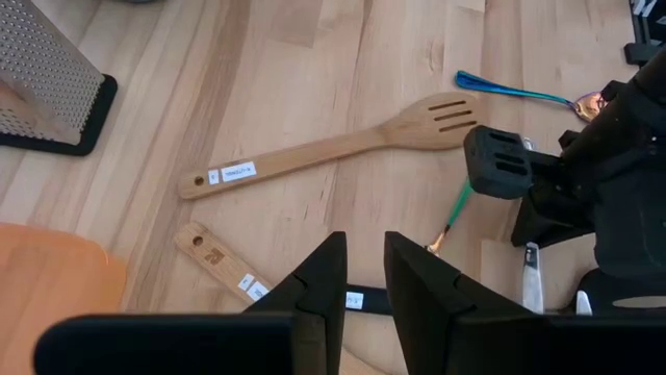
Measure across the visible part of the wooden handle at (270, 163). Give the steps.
Actual size ≈ 18.7 cm
Edges: (178, 189), (381, 133)
Size in the image = √((381 − 178)² + (189 − 133)²) = 211 px
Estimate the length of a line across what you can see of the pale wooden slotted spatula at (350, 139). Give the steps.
Actual size ≈ 28.2 cm
Edges: (194, 171), (482, 113)
Size in the image = √((482 − 194)² + (171 − 113)²) = 294 px
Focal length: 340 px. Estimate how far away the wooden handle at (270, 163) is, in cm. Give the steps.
Distance = focal length × actual size / size in the image = 340 × 18.7 / 211 = 30.1 cm
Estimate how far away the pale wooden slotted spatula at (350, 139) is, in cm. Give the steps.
Distance = focal length × actual size / size in the image = 340 × 28.2 / 294 = 32.6 cm
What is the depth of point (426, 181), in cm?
31.6
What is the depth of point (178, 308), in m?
0.25
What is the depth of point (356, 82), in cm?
33.9
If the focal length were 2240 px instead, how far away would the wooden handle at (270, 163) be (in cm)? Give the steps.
Distance = focal length × actual size / size in the image = 2240 × 18.7 / 211 = 198.5 cm
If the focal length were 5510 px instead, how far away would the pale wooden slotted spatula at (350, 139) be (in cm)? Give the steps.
Distance = focal length × actual size / size in the image = 5510 × 28.2 / 294 = 528.5 cm
